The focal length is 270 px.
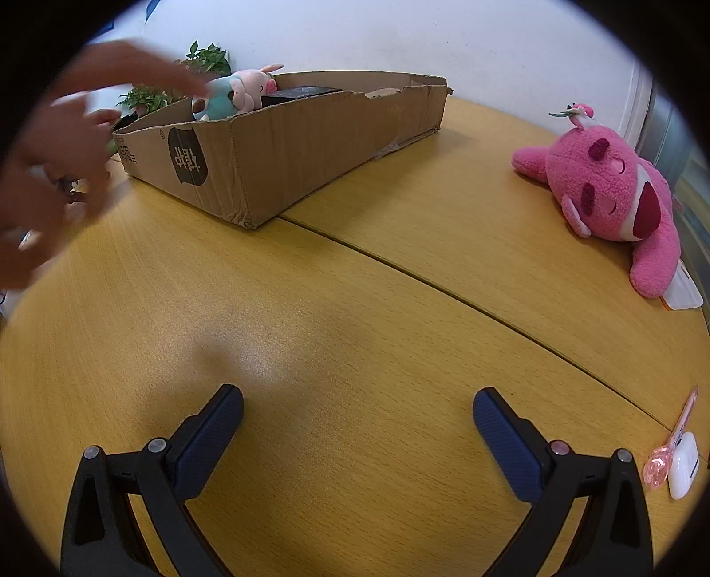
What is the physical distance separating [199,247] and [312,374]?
0.433 ft

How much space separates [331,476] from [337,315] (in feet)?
0.254

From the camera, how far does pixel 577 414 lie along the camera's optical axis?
0.101 m

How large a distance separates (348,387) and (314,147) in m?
0.161

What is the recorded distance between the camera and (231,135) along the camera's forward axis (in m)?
0.114

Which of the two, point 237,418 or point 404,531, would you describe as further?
point 237,418

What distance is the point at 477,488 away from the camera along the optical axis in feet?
0.286

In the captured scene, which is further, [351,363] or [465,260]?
[465,260]

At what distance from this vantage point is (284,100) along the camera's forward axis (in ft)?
1.013

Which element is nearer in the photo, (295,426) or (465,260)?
(295,426)

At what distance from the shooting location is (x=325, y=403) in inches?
4.42

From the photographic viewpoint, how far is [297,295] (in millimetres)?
147

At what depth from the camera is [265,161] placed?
14.6 cm

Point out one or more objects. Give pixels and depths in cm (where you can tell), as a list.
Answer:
- cardboard box [283, 150]: 15.2 cm
- pink plush bear [607, 195]
- table [355, 274]: 15.5 cm

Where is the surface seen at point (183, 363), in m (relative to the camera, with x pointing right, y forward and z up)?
(-0.091, 0.121, -0.030)

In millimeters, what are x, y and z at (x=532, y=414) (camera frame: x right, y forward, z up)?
(85, 105, -52)

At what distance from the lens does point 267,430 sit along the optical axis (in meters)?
0.104

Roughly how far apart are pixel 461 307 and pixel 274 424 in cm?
11.1
